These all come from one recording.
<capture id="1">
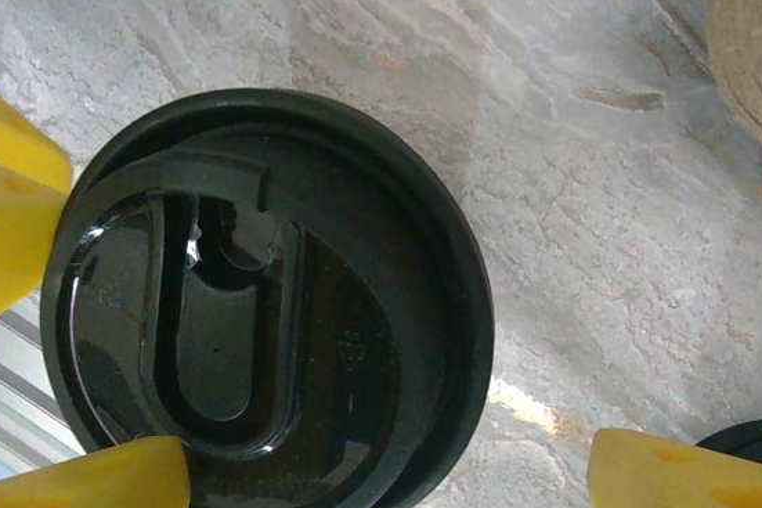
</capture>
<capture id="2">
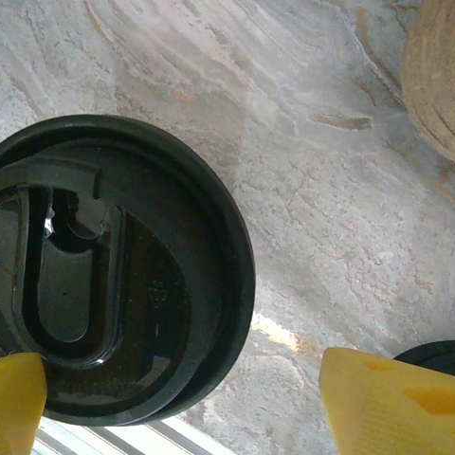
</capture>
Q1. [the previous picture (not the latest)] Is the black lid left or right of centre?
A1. left

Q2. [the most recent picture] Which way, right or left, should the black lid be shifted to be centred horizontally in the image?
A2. right

